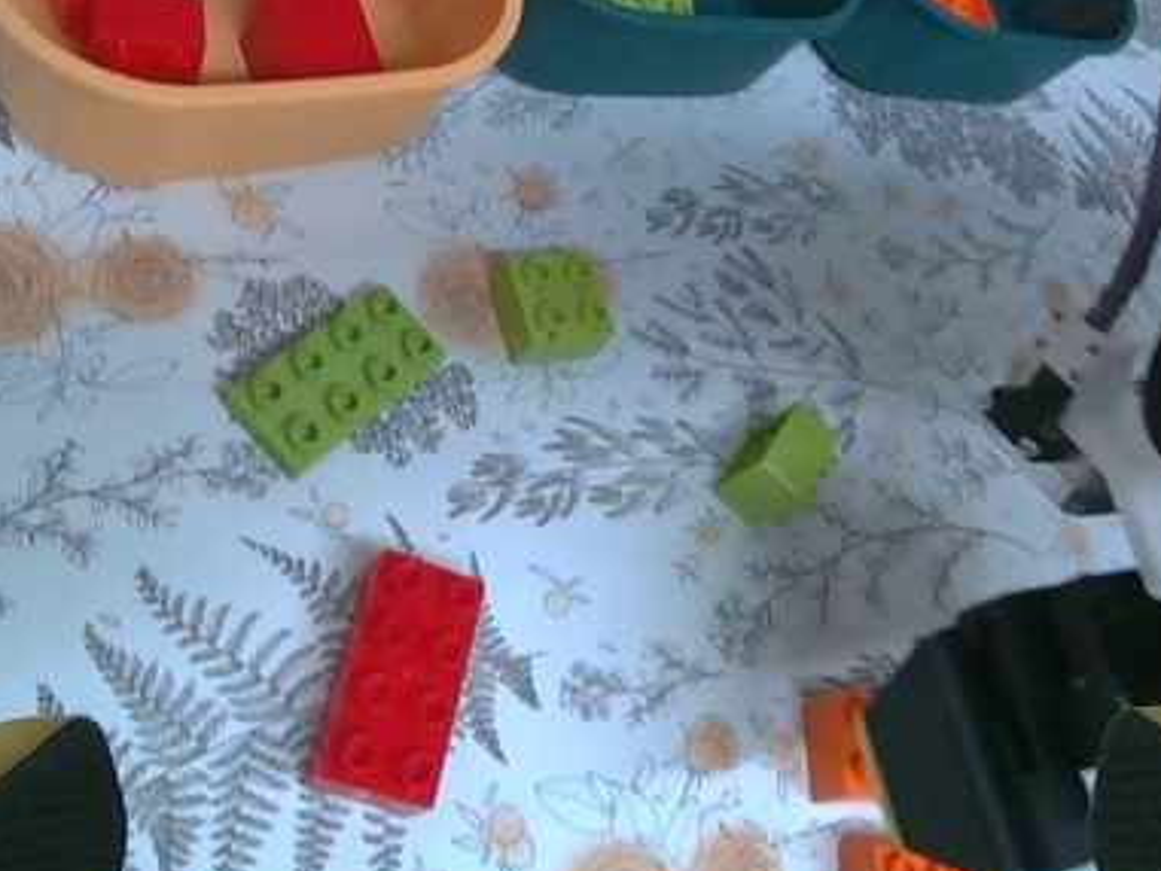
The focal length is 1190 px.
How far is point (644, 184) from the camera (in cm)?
45.8
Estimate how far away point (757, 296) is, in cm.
45.8
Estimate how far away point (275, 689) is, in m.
0.319
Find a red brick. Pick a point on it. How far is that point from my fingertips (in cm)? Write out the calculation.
Where the fingertips would meet: pixel (606, 768), depth ≈ 9.4 cm
Red brick: pixel (400, 671), depth ≈ 31.5 cm
Forward = object depth − fingertip depth = 31.5 − 9.4 = 22.1 cm
Right of the fingertips ≈ -5.0 cm
Down from the fingertips ≈ 5.5 cm
Distance = √(forward² + right² + down²) = √(22.1² + (-5.0)² + 5.5²) = 23.3 cm
